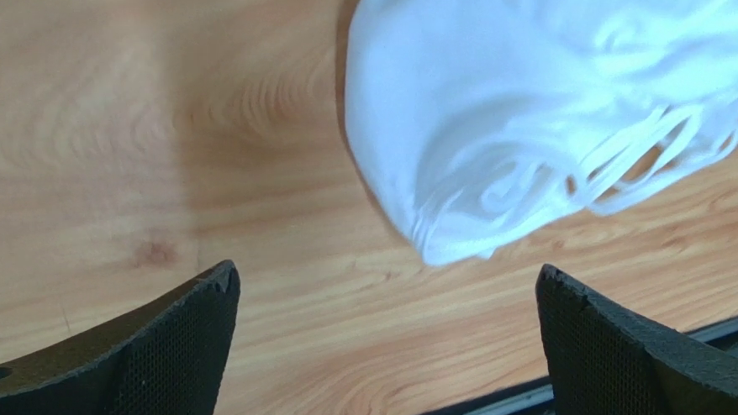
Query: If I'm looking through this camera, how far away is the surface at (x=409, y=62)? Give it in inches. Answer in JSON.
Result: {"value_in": 8.0}
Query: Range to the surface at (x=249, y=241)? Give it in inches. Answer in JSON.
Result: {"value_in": 9.2}
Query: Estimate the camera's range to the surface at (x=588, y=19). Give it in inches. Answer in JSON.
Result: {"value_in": 7.6}
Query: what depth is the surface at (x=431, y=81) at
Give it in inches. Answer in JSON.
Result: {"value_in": 8.1}
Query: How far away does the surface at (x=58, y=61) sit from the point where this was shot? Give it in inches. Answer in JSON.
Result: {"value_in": 7.8}
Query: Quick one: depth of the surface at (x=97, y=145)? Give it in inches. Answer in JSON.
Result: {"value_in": 8.3}
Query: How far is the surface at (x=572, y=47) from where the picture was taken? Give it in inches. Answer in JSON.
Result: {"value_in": 7.7}
